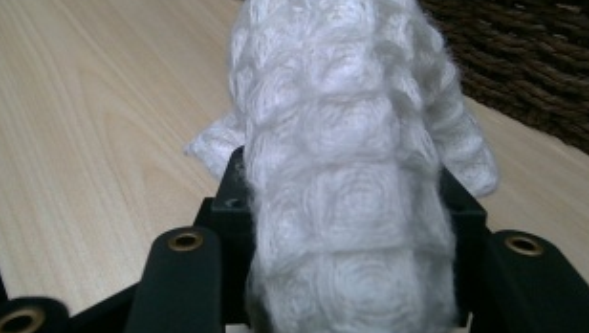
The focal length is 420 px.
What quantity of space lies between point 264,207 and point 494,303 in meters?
0.040

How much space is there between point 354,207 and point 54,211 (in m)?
0.162

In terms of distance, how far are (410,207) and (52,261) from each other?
15.7 cm

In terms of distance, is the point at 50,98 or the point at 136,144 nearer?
the point at 136,144

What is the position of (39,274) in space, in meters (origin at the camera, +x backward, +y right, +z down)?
(-0.164, -0.100, 0.042)

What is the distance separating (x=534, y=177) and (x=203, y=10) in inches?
7.58

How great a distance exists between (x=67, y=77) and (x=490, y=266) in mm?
228

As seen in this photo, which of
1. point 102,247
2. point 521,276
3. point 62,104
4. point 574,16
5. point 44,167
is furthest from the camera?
point 62,104

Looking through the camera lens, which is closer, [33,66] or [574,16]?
[574,16]

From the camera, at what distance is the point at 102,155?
0.191 metres

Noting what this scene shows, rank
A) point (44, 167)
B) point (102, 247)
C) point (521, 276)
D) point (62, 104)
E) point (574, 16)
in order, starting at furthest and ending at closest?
point (62, 104)
point (44, 167)
point (102, 247)
point (574, 16)
point (521, 276)

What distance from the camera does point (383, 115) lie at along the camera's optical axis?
0.065m

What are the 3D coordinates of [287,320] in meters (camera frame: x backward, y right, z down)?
(-0.064, -0.001, 0.023)

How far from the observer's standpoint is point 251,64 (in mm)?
80

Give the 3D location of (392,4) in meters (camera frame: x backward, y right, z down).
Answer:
(-0.074, 0.018, -0.029)

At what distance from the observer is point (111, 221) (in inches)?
6.81

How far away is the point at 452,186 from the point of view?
3.27 inches

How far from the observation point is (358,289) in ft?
0.194

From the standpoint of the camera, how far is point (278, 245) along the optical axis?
2.57 inches

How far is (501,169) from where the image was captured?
0.169m

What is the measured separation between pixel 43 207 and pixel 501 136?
20.0 centimetres

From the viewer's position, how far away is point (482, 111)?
0.184 metres

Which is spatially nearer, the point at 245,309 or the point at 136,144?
the point at 245,309
